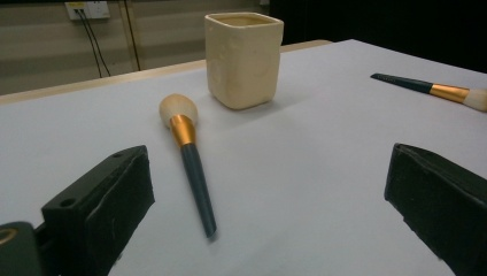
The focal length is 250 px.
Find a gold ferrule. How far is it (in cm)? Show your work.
Pixel: (183, 130)
Endpoints: (172, 132), (193, 127)
Span in the image = sqrt((193 - 172)**2 + (132 - 127)**2) = 22 px
Real span ~ 2.3 cm
Depth = focal length * real span / span in the image = 250 * 2.3 / 22 = 26.1 cm
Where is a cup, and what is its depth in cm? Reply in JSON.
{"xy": [244, 33], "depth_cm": 27.7}
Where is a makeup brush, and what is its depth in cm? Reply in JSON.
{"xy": [471, 97], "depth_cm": 37.0}
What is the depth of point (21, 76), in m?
1.118
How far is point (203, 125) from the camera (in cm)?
30.8
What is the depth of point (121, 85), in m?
0.394
